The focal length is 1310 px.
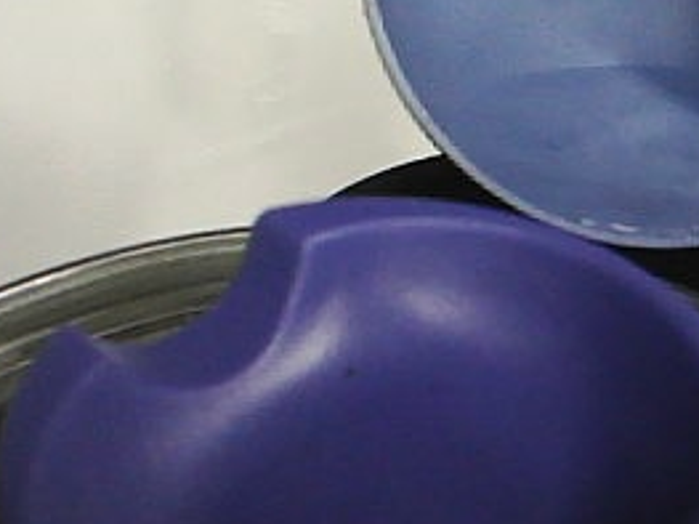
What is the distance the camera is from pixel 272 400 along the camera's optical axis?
112 mm

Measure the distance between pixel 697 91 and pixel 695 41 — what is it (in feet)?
0.05

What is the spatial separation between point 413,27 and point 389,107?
0.961ft

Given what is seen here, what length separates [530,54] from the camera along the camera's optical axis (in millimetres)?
349

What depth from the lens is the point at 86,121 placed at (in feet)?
1.70

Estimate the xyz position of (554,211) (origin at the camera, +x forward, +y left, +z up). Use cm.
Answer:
(31.6, -5.0, 1.2)

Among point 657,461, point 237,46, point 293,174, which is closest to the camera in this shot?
point 657,461

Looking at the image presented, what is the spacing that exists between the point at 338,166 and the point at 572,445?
0.51 metres

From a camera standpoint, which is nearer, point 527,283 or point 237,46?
point 527,283

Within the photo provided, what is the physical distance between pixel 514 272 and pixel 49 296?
84mm

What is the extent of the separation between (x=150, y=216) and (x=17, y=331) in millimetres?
388

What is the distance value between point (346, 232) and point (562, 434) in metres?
0.03

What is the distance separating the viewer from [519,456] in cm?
11.3

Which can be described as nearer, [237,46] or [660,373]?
[660,373]

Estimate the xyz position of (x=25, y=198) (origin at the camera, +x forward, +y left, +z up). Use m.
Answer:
(0.518, 0.127, 0.025)

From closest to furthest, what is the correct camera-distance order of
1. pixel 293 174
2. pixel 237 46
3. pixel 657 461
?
pixel 657 461 < pixel 237 46 < pixel 293 174

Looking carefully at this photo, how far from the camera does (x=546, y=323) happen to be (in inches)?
4.61

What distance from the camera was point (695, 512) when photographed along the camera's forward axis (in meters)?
0.10

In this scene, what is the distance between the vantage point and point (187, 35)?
52.8 centimetres

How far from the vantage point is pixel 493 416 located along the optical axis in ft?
0.38

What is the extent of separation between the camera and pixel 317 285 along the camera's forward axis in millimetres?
116

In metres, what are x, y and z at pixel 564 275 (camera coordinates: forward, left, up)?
(0.118, -0.019, -0.001)

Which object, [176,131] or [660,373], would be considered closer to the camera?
[660,373]
